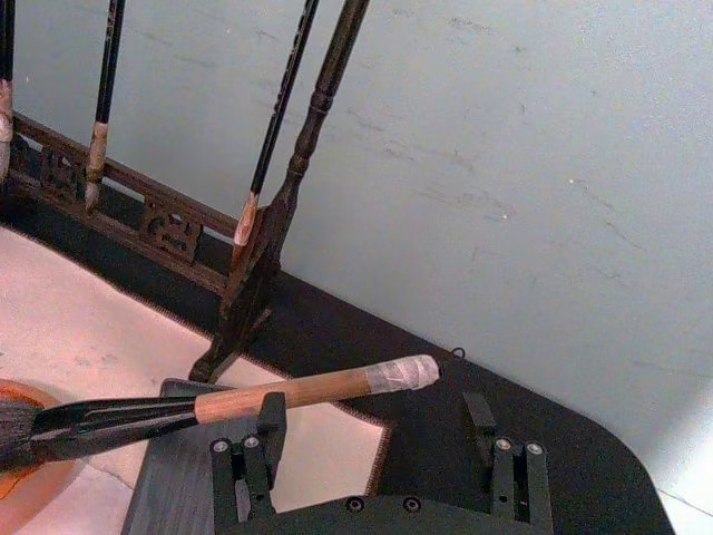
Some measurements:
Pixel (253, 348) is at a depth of 36.1cm.
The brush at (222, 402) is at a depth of 20.0cm.
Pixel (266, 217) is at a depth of 28.9cm.
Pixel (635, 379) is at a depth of 43.1cm.
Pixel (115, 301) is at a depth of 34.6cm.
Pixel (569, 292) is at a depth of 41.9cm.
